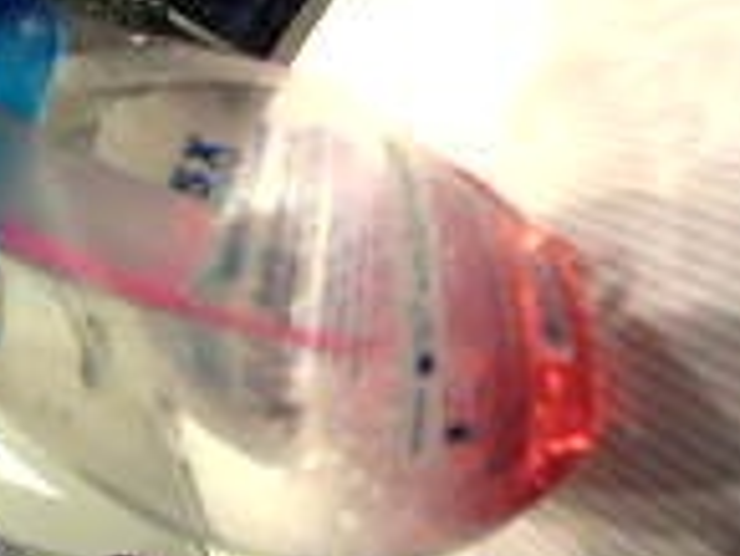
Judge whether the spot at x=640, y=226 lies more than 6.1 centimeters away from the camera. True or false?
true
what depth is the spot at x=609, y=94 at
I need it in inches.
approximately 5.8 inches
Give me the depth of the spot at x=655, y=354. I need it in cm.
approximately 10.7 centimeters
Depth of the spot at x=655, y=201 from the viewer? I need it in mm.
approximately 120 millimeters
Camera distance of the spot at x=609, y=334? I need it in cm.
approximately 12.3 centimeters
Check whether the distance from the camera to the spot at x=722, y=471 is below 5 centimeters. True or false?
false
